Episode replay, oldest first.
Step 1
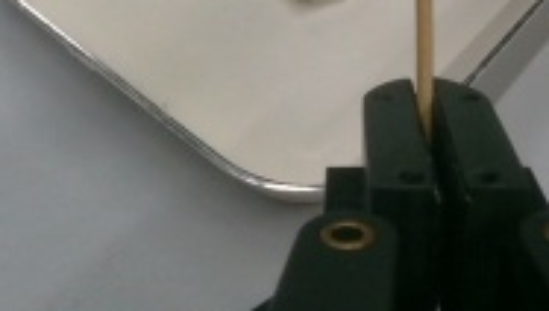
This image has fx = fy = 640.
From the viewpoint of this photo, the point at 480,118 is 8.4 centimetres away.
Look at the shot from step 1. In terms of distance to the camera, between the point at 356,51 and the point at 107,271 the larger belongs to the point at 356,51.
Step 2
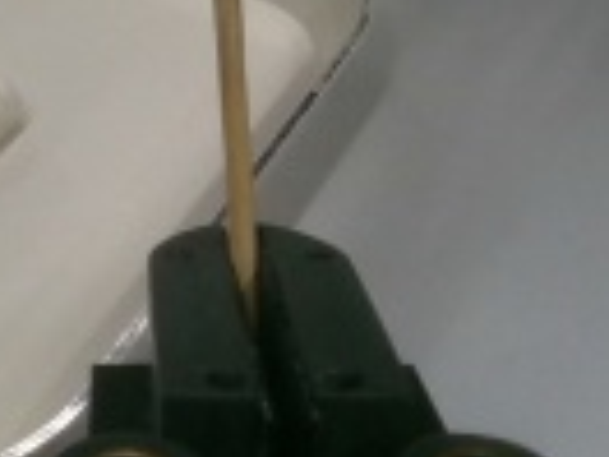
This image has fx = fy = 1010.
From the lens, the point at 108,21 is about 21.6 centimetres away.
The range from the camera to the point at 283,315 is 8.6 centimetres.
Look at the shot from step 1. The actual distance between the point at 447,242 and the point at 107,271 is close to 9.4 centimetres.
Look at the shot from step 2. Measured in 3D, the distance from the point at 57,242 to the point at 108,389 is 9.9 centimetres.
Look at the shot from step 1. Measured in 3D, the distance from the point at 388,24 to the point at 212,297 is 9.5 centimetres.
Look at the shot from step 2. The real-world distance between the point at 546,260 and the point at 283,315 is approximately 11.3 centimetres.
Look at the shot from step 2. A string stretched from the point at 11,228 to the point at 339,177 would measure 6.3 centimetres.
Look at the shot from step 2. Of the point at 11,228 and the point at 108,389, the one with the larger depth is the point at 11,228.
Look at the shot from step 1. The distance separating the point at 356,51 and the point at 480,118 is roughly 10.1 centimetres.
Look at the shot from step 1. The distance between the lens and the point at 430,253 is 7.5 centimetres.
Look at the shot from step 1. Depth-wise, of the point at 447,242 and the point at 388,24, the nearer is the point at 447,242.
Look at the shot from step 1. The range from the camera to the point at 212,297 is 14.6 centimetres.
